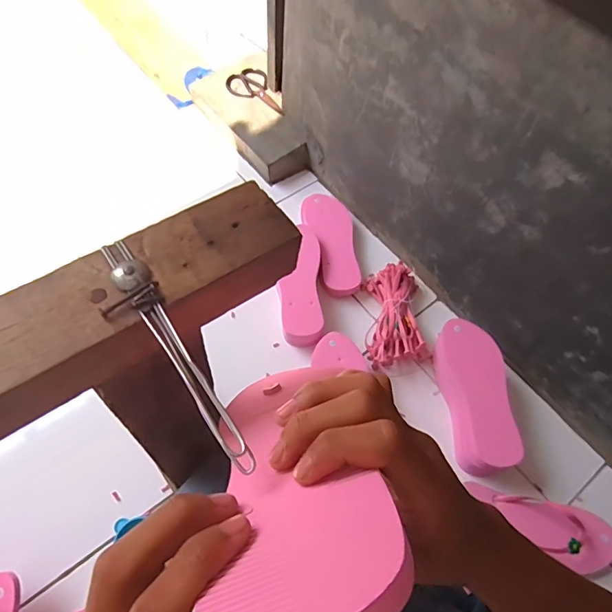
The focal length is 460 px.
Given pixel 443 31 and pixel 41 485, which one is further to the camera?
pixel 41 485

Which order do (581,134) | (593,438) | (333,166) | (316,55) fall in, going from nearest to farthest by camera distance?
(581,134) < (593,438) < (316,55) < (333,166)

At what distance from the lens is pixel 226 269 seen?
10.32 inches

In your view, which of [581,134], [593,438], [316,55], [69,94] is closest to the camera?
[581,134]

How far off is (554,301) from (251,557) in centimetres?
66.3

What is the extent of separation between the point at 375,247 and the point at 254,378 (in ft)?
1.27

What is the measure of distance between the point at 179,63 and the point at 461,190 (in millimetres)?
1107

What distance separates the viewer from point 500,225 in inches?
27.66

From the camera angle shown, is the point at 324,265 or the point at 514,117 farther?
the point at 324,265

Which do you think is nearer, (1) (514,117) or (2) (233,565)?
(2) (233,565)

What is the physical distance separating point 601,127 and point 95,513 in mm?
943

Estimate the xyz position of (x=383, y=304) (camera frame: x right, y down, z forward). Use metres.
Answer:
(0.146, -0.003, 0.866)

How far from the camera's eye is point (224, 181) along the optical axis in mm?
1075

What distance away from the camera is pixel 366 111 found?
82.0cm

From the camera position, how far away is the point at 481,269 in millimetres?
783

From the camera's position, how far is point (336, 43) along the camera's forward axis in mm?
793

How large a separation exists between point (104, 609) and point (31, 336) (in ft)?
0.43

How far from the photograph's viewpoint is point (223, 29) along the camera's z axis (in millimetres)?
1367

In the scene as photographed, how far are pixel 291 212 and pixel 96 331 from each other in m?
0.82

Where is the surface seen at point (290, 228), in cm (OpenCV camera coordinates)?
(-0.9, -4.7, 27.9)

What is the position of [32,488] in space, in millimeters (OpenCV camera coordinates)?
(-461, 308, 774)

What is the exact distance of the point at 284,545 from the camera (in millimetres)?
169

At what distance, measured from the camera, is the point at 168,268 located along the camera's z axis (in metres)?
0.26
